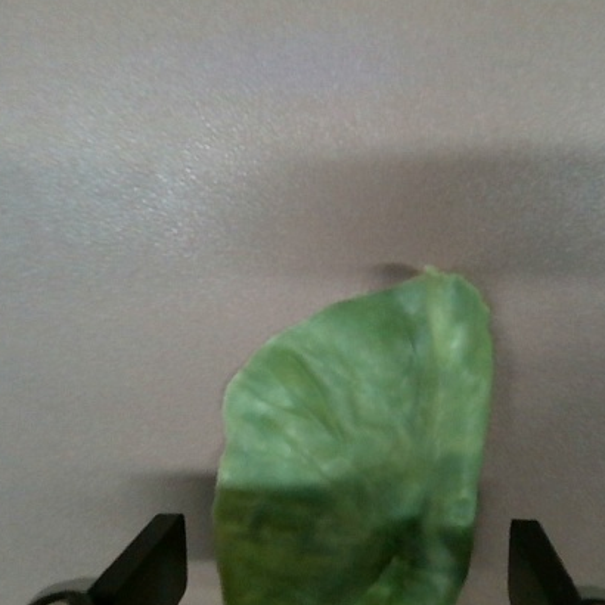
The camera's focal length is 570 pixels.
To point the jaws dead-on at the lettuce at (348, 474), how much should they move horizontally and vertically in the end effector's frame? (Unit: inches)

0.1 to the right; 1.2 up

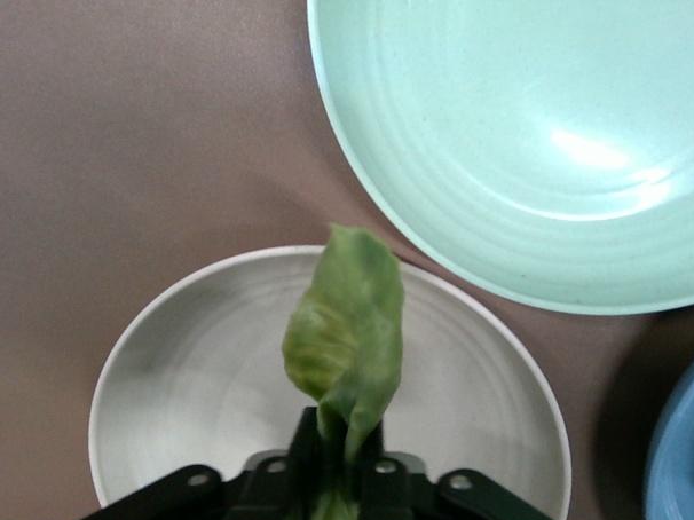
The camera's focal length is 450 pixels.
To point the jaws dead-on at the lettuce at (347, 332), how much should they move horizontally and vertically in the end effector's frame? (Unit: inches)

0.1 to the right; 1.9 up

